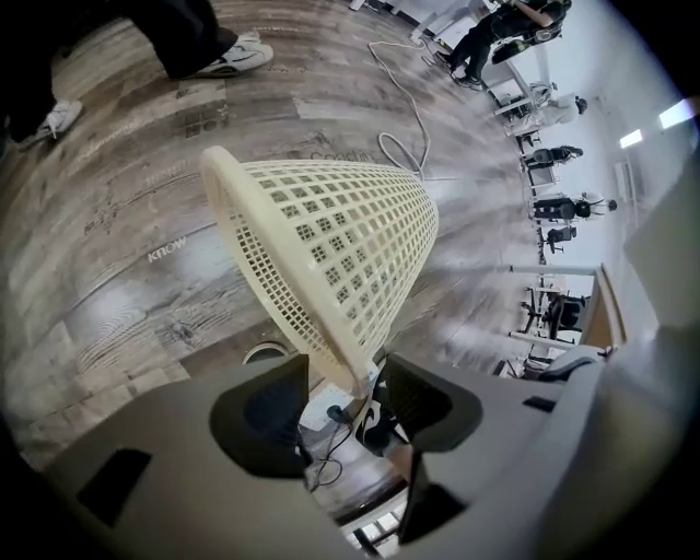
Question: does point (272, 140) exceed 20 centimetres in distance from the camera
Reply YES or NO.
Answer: YES

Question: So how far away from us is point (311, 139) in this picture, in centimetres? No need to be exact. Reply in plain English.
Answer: The distance from the camera to point (311, 139) is 30 centimetres.

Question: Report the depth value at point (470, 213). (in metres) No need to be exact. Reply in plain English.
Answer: From the lens, point (470, 213) is about 0.62 metres away.

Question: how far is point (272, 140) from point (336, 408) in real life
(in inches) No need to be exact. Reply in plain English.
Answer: As the crow flies, point (336, 408) to point (272, 140) is 24 inches.

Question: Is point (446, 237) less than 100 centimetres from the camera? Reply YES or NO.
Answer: YES

